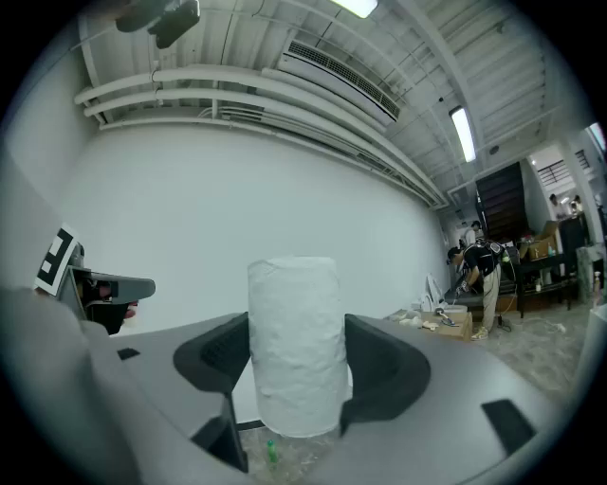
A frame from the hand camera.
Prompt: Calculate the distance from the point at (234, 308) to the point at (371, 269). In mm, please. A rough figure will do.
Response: 1273

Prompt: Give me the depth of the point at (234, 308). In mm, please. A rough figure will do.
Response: 782

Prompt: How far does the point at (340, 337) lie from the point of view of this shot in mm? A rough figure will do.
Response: 80

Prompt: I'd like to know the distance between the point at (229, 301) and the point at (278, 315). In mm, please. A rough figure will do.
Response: 883

